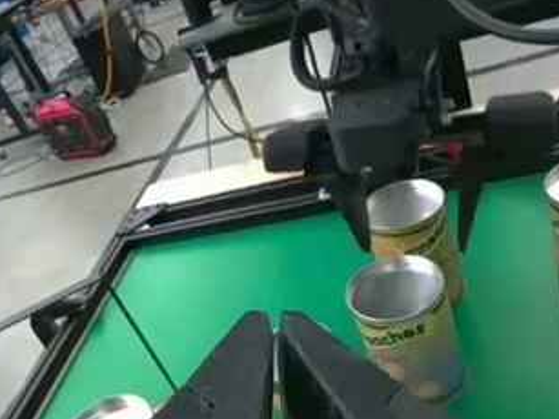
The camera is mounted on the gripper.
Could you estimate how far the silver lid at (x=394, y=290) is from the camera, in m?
Looks like 0.42m.
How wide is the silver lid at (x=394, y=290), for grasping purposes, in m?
0.04m, roughly.
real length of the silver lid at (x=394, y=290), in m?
Maybe 0.07m.
